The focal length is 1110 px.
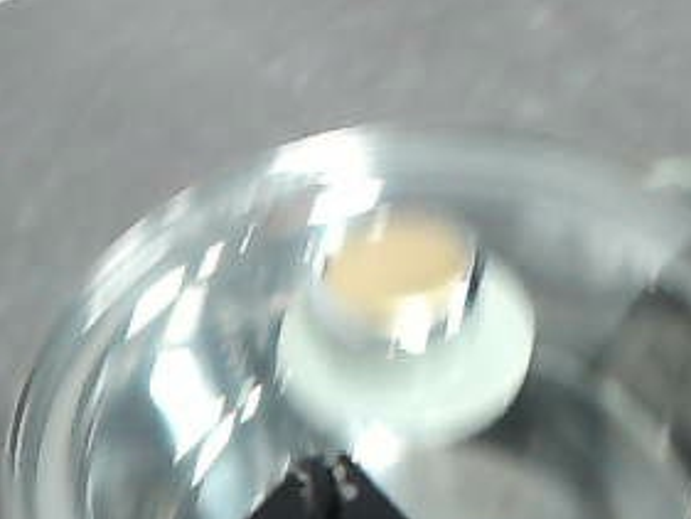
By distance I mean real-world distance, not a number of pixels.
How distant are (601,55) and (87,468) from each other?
0.431 metres

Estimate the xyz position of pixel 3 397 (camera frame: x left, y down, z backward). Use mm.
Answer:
(163, 66, -531)

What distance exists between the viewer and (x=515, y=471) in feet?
1.483

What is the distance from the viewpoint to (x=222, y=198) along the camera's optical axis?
39.7cm

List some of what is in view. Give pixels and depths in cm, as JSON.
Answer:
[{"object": "lid", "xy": [431, 389], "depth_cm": 28.6}]

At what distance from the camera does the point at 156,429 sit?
385mm

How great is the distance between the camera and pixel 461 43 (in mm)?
686

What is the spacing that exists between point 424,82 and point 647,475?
32.7 cm

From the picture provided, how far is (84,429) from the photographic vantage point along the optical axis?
1.173 ft

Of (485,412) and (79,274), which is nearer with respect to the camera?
(485,412)

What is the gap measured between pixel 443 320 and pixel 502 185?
0.430 ft

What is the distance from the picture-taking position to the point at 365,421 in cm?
28.6

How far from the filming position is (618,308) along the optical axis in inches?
15.19

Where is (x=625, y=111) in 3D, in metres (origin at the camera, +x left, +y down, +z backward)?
(-0.156, -0.082, -0.624)

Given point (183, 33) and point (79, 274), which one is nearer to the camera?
point (79, 274)

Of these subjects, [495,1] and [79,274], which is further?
[495,1]

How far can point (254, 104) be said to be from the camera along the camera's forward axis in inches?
26.28
